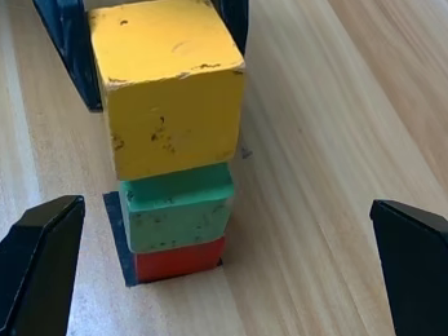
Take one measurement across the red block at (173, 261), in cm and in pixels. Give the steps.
Actual size ≈ 3.9 cm
Endpoints: (135, 269), (220, 252)
Apparent size = √((220 - 135)² + (269 - 252)²) = 87 px
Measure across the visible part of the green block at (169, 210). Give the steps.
Actual size ≈ 4.0 cm
Endpoints: (124, 219), (230, 199)
Apparent size = √((230 - 124)² + (219 - 199)²) = 108 px
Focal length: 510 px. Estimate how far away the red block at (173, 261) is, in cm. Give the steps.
Distance = focal length × actual size / apparent size = 510 × 3.9 / 87 = 22.9 cm
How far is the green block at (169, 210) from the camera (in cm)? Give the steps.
Distance = focal length × actual size / apparent size = 510 × 4.0 / 108 = 18.9 cm
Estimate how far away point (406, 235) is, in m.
0.113
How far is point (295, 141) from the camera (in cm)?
29.0
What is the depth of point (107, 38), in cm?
15.7
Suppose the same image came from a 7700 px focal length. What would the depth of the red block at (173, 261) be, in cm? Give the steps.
Distance = focal length × actual size / apparent size = 7700 × 3.9 / 87 = 345.2 cm
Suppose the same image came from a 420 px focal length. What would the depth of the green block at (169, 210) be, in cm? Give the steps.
Distance = focal length × actual size / apparent size = 420 × 4.0 / 108 = 15.6 cm
